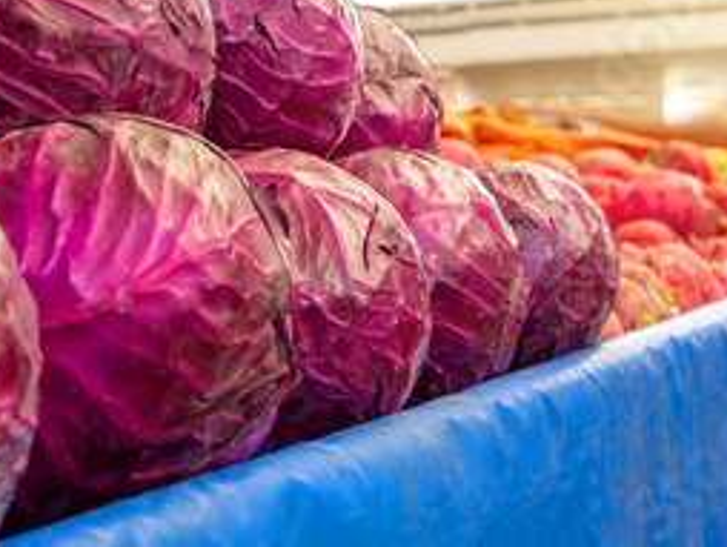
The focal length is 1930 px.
**Of the point at (267, 10) and the red cabbage @ (138, 305), which lies nearer to the camera?
A. the point at (267, 10)
B. the red cabbage @ (138, 305)**
B

**The point at (353, 216) is how far from the camera?
A. 417.6 centimetres
B. 863.9 centimetres
C. 97.6 centimetres
D. 201.9 centimetres**
C

**How far from the camera would you say the point at (304, 50) is?
A. 395.2 centimetres
B. 53.4 centimetres
C. 202.7 centimetres
D. 104.0 centimetres**
D

**How far back from the lens is the point at (110, 193)?
A. 88.7 centimetres
B. 42.9 centimetres
C. 20.8 centimetres
D. 10.0 centimetres**
A

